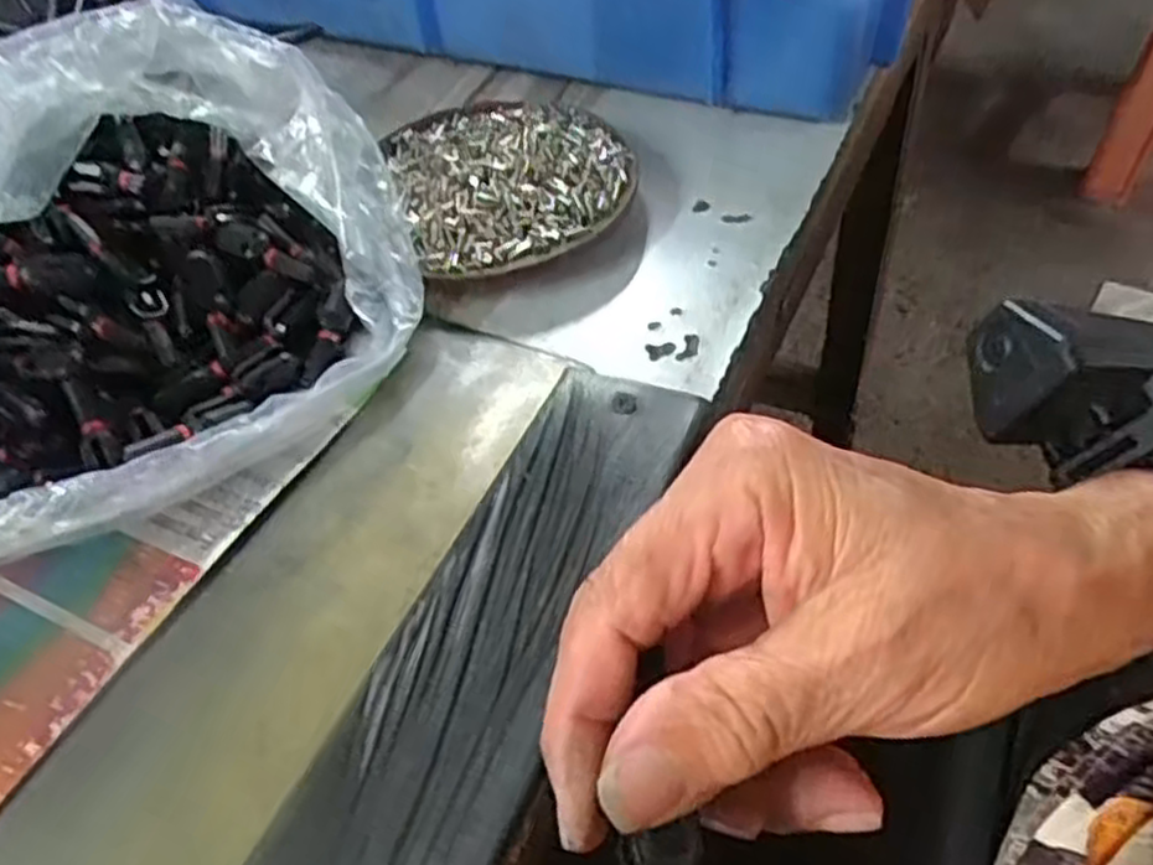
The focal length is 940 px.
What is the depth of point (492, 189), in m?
0.360
